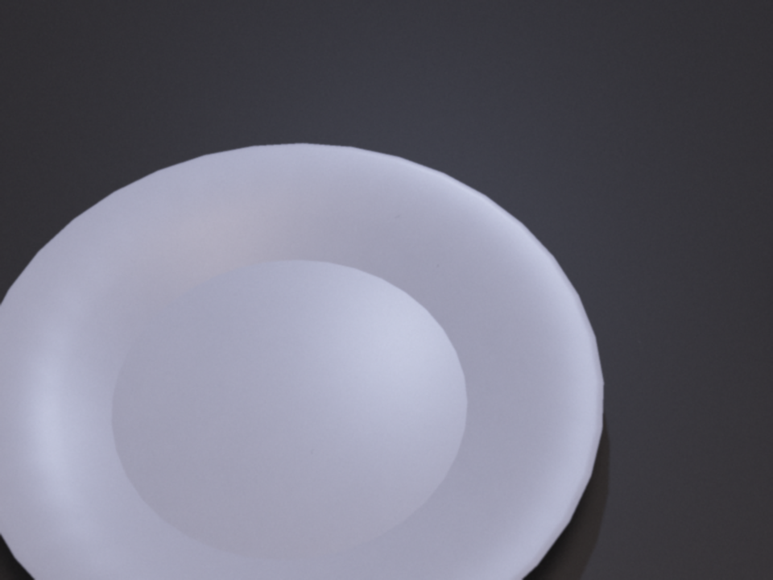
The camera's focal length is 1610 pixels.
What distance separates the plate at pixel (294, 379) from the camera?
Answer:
I'd estimate 614 mm.
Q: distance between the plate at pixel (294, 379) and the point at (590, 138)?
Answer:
Looks like 177 mm.
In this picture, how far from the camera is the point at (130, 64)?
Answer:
Roughly 721 mm from the viewpoint.
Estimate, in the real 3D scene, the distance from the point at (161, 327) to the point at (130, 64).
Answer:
Straight line: 150 mm.
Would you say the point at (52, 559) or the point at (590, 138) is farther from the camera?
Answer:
The point at (590, 138) is further away.
